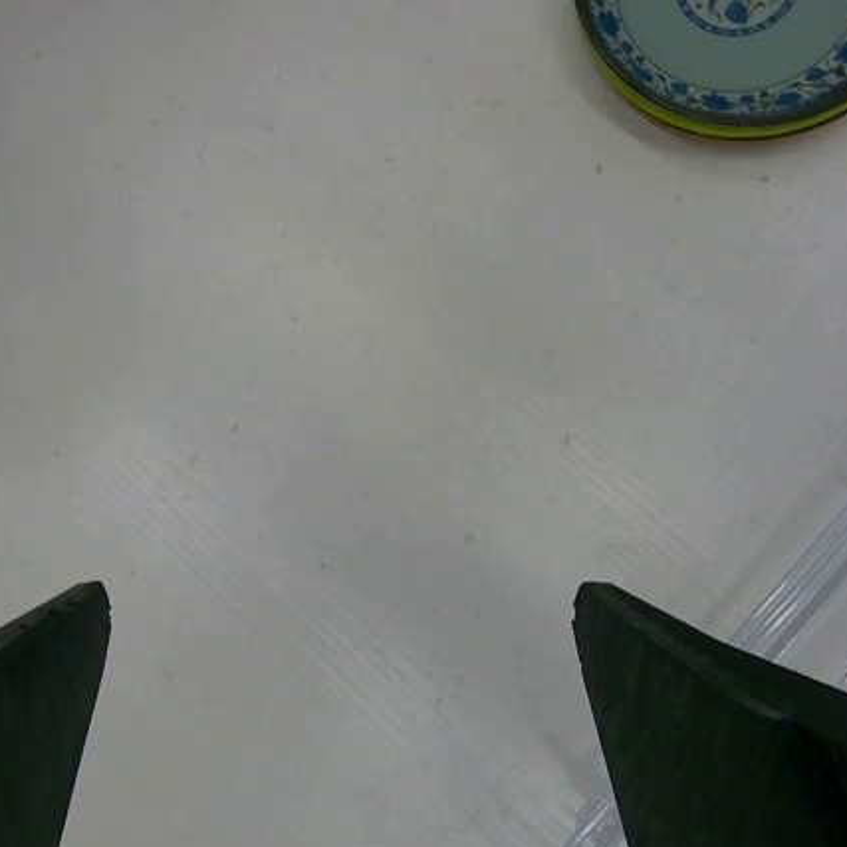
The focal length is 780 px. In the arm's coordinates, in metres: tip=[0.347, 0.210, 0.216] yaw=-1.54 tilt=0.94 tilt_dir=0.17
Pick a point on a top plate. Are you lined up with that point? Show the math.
Top plate: pixel (715, 68)
Where the gripper would land if lowered straight down: (435, 569)
Error right in the image ≈ 0.131 m
Error up in the image ≈ 0.219 m
Image right, in the arm's axes = (cos(yaw), sin(yaw)) = (cos(-1.54), sin(-1.54)) = (0.031, -1.000)
Image up, in the arm's axes = (-sin(yaw), cos(yaw)) = (1.000, 0.031)
Move = error right · image right + error up · image up = 0.131 · (0.031, -1.000) + 0.219 · (1.000, 0.031) = (0.223, -0.124) m
New position = tip + move = (0.347, 0.210) + (0.223, -0.124) = (0.570, 0.086) m
Distance to move = √(0.223² + (-0.124)²) = 0.255 m
Lined up (within 0.02 m)? 0.255 ≥ 0.02, so no
